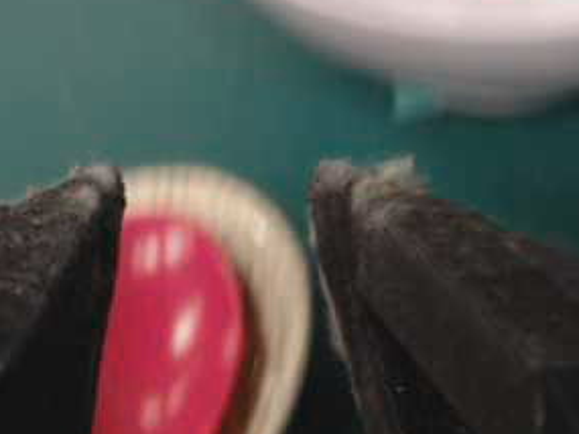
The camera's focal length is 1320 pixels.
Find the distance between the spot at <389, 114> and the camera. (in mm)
329 millimeters.
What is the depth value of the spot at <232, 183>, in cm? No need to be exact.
32 centimeters.
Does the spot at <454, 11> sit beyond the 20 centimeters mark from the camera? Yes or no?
Yes.
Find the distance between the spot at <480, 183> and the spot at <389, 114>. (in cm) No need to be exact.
3 centimeters.
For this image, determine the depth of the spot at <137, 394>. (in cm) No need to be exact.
26 centimeters.
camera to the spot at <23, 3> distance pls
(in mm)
370 millimeters.
